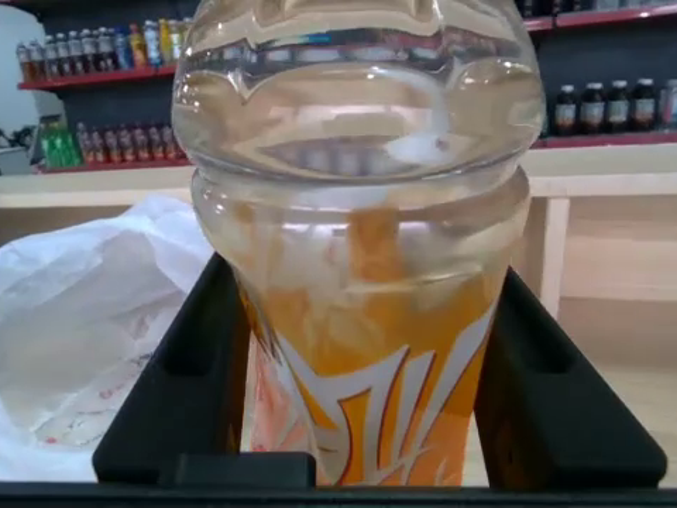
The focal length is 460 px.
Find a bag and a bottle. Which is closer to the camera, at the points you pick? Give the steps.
Bag: pixel (48, 316), depth ≈ 54.0 cm
Bottle: pixel (566, 99), depth ≈ 166.2 cm
Compare the depths: 54.0 < 166.2
Closer to the camera: bag
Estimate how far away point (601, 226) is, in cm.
49.9
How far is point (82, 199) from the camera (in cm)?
59.0
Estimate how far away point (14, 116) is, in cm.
317.8
